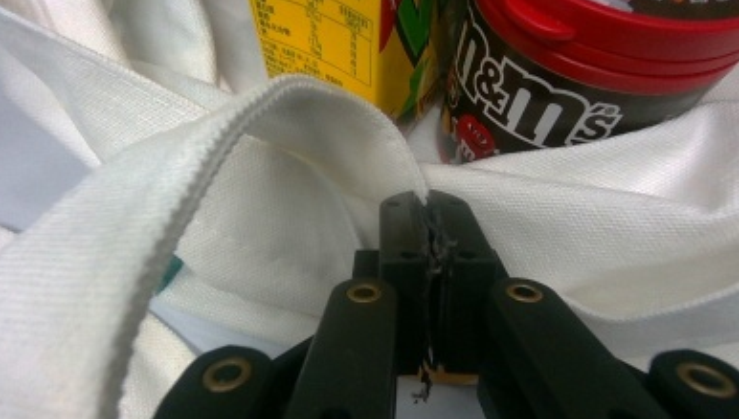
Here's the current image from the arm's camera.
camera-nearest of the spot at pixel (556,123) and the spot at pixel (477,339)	the spot at pixel (477,339)
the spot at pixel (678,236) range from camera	88 millimetres
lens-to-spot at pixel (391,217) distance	83 millimetres
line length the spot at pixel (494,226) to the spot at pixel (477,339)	30 millimetres
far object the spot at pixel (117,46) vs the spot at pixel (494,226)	the spot at pixel (117,46)
